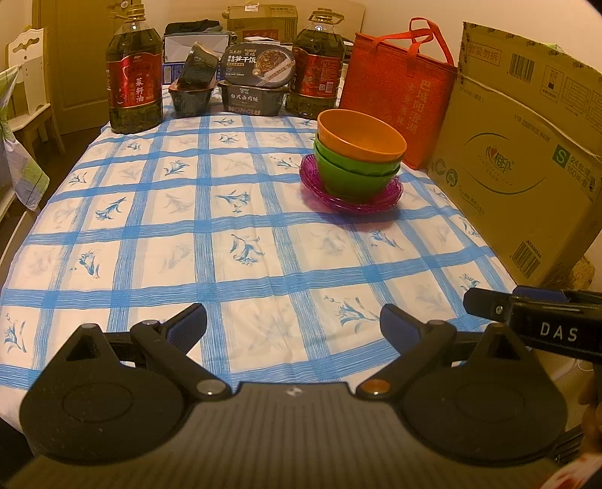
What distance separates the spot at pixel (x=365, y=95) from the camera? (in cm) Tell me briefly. Around 69.0 centimetres.
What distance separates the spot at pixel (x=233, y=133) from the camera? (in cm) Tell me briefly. Around 64.1 centimetres.
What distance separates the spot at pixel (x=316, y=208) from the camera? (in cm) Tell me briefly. Around 46.4 centimetres.
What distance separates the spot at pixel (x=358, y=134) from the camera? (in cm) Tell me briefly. Around 48.1 centimetres.
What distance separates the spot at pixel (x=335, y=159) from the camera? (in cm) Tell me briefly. Around 39.9 centimetres.
